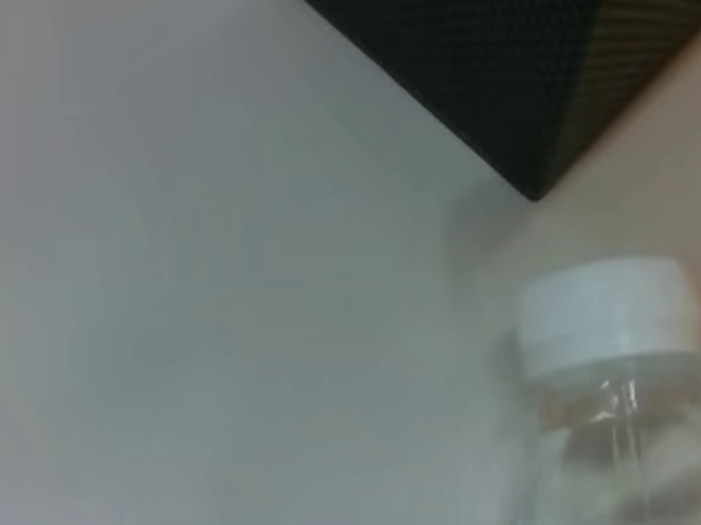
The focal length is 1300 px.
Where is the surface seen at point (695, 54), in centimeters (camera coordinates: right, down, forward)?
(7.0, -4.2, 26.4)

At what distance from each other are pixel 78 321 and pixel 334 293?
5.0 centimetres

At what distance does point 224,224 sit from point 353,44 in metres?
0.045

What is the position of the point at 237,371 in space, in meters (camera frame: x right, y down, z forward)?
(-0.022, 0.021, 0.252)

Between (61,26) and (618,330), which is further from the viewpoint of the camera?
(61,26)

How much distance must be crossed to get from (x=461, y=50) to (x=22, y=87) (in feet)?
0.310

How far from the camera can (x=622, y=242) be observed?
0.256 m

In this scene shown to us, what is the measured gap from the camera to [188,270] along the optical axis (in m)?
0.258

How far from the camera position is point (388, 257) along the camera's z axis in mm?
257

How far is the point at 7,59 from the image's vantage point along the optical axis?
0.887ft

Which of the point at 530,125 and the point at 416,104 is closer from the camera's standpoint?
the point at 530,125

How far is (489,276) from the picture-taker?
0.255 meters

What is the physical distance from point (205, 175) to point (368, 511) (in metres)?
0.074

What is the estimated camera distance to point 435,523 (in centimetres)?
24.3

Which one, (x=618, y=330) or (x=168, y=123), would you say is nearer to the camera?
(x=618, y=330)

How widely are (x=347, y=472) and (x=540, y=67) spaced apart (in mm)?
86

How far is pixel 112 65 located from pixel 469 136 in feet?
0.242

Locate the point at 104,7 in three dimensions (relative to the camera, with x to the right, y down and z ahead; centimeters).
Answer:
(-5.0, -5.1, 27.3)

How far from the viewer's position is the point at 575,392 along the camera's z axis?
23.8cm

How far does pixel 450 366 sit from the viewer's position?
251 mm

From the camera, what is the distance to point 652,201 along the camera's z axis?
257 mm
